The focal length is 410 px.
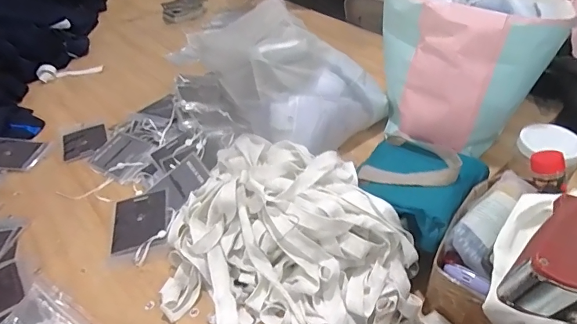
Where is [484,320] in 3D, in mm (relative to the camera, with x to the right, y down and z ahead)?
(231, 185, 458)

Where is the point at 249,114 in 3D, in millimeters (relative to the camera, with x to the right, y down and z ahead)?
(-65, -85, 735)

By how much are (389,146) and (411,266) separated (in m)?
0.197

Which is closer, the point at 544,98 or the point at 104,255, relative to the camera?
the point at 104,255

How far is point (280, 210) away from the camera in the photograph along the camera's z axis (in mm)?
534

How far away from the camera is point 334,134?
0.699 metres

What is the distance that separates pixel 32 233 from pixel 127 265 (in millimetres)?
183

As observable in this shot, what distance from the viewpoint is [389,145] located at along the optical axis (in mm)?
643

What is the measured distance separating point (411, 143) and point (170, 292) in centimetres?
40.7

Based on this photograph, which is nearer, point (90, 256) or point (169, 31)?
point (90, 256)

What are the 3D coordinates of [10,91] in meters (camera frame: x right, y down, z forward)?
(-0.643, -0.165, 1.017)

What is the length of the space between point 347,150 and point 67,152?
0.536 metres

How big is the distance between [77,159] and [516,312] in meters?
0.767

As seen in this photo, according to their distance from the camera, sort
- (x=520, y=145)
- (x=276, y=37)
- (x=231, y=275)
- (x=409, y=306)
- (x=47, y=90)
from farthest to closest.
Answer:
(x=47, y=90), (x=276, y=37), (x=520, y=145), (x=231, y=275), (x=409, y=306)

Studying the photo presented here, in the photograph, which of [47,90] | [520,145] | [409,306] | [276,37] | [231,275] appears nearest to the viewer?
[409,306]

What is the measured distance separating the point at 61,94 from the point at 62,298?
62.8cm

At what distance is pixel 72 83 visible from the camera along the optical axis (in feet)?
3.469

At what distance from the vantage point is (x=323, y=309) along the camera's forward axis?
49.0 cm

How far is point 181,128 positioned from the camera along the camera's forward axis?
76.9cm

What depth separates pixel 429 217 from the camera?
0.502 metres

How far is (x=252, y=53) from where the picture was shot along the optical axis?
724 millimetres

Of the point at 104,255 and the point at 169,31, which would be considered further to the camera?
the point at 169,31

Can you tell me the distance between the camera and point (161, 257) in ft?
1.980
